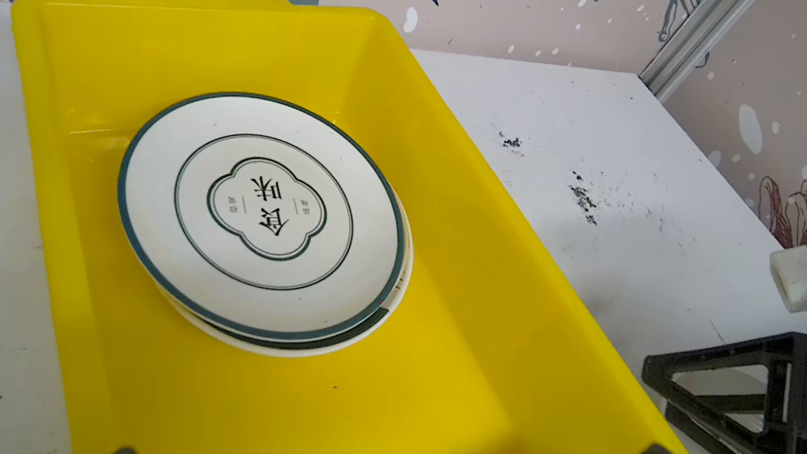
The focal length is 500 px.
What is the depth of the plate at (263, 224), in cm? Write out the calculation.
Actual size: about 17.7 cm
Edge pixels: (124, 159), (398, 276)
Size in the image = sqrt((398 - 124)^2 + (276 - 159)^2) = 298 px
Depth = focal length * actual size / size in the image = 500 * 17.7 / 298 = 29.7 cm
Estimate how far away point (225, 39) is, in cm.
34.0
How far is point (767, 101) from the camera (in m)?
0.667
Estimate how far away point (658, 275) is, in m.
0.483
